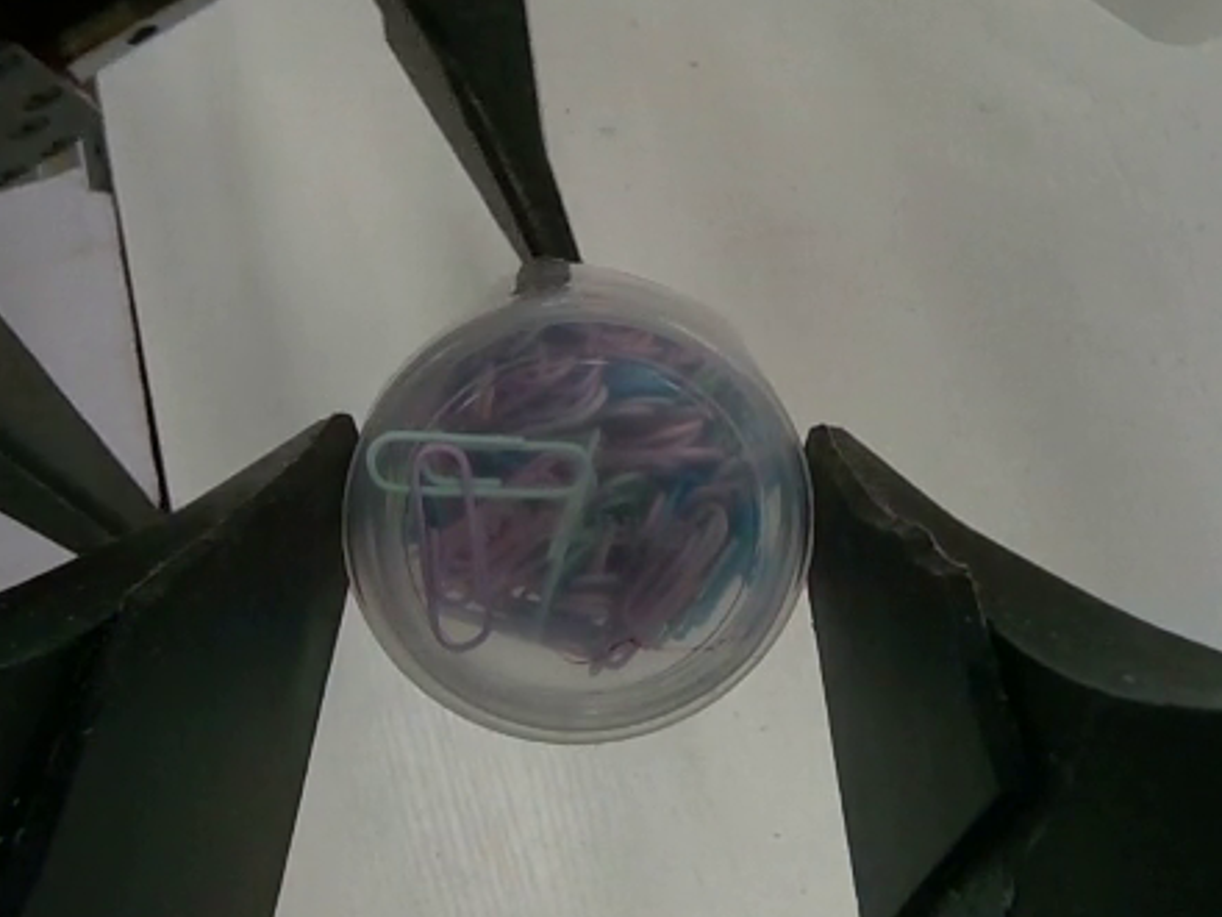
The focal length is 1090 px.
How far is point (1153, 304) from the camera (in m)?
0.41
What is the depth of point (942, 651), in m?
0.09
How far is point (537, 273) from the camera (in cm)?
19.5
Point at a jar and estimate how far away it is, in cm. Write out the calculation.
Pixel: (576, 534)
Endpoints: (390, 657), (763, 382)
Apparent span = √((763 - 390)² + (657 - 382)²) = 463 px
Real span ≈ 6.0 cm
Depth = focal length · real span / apparent span = 1090 · 6.0 / 463 = 14.1 cm
